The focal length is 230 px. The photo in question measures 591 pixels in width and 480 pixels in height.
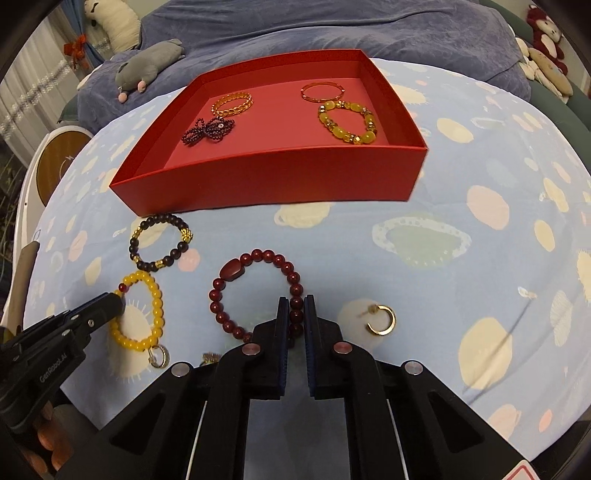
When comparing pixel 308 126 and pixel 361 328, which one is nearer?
pixel 361 328

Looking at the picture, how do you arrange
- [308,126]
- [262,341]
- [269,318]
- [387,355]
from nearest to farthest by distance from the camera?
1. [262,341]
2. [387,355]
3. [269,318]
4. [308,126]

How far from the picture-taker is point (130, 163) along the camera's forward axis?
16.3cm

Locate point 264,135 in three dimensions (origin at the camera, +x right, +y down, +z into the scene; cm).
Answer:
(-3.2, -11.3, 20.9)

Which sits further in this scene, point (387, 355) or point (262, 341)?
point (387, 355)

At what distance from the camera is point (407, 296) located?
0.12 metres

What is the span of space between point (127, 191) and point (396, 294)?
21.3 centimetres

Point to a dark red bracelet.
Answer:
(266, 255)

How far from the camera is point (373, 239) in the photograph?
0.14 m

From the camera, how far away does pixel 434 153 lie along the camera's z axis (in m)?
0.17

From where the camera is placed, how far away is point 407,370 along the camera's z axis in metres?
0.06

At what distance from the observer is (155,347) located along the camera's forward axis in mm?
127

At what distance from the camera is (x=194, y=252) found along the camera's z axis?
157 millimetres

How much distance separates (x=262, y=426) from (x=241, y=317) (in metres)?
0.07

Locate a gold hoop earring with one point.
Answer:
(382, 321)

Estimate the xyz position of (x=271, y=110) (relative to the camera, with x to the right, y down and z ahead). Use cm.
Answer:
(-2.9, -16.1, 23.2)

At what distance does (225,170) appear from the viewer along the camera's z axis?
0.13 m

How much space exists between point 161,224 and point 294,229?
4.74 inches

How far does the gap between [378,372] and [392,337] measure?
0.06 m
